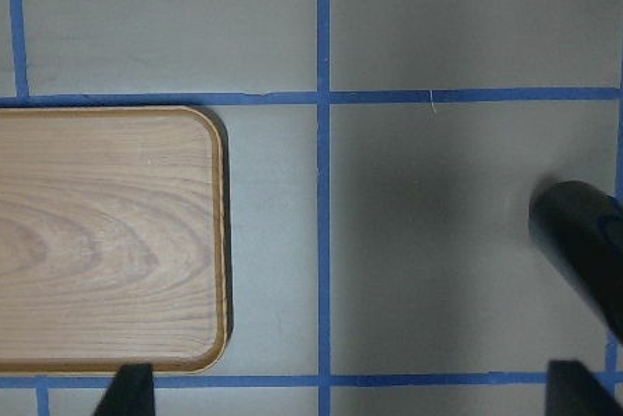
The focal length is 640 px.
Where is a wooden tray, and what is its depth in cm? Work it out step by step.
Pixel: (29, 240)
Endpoints: (38, 110), (41, 372)
Span in the image = √((41 - 38)² + (372 - 110)²) = 262 px
Real span ≈ 22.5 cm
Distance = focal length · real span / span in the image = 640 · 22.5 / 262 = 55.0 cm
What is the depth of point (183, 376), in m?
0.55
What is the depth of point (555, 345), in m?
0.54
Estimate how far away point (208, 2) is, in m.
0.51
